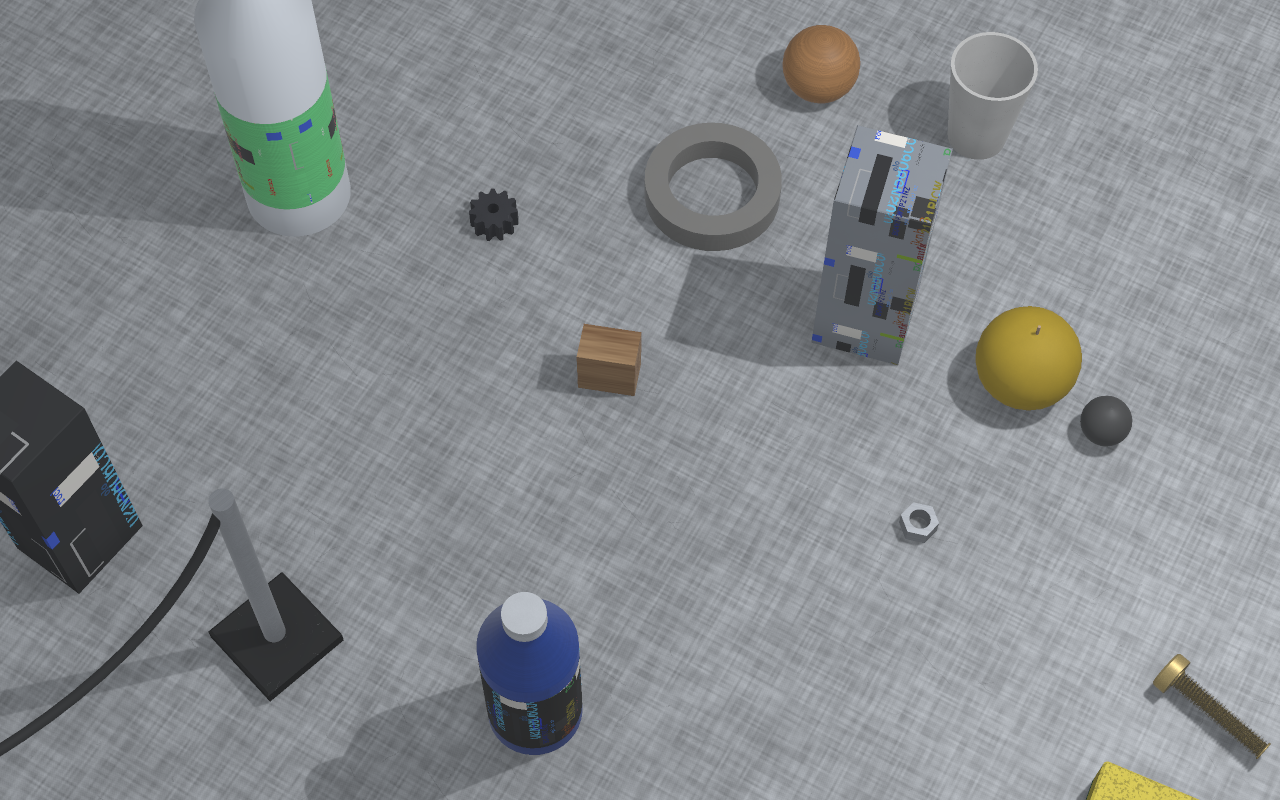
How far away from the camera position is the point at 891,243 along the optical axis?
1465 mm

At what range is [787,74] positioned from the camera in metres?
1.70

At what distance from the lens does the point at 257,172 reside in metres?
1.59

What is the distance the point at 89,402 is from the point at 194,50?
14.10 inches

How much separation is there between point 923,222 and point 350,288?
490mm

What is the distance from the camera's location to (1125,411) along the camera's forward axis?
1547 mm

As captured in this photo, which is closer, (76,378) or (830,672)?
(830,672)

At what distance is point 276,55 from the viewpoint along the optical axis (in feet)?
4.81

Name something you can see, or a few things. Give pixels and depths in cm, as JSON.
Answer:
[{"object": "nut", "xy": [921, 513], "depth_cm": 153.5}, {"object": "box", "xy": [58, 482], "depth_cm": 139.3}]

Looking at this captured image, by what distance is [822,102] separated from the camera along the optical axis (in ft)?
5.62

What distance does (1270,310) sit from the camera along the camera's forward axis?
1635mm

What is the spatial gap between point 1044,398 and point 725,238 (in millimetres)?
294

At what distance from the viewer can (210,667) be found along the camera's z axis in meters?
1.48

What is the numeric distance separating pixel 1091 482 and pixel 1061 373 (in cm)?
9.3

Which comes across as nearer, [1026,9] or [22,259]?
[22,259]

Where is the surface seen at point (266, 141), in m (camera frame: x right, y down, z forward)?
(-0.290, -0.201, 1.549)

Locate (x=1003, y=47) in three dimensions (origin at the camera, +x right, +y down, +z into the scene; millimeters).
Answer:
(303, -293, 1659)

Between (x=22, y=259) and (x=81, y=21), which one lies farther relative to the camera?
(x=81, y=21)
